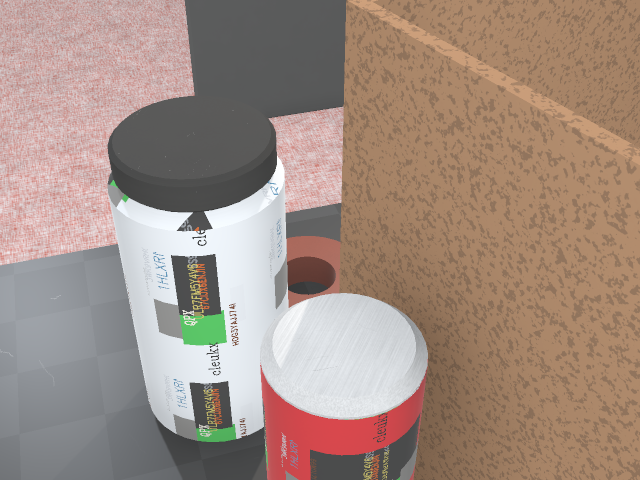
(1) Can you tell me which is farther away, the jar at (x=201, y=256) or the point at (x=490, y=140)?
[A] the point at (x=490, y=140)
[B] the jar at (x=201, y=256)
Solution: B
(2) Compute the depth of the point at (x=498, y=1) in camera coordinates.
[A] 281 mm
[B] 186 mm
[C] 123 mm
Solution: A
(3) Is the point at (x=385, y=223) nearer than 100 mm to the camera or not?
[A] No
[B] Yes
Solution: A
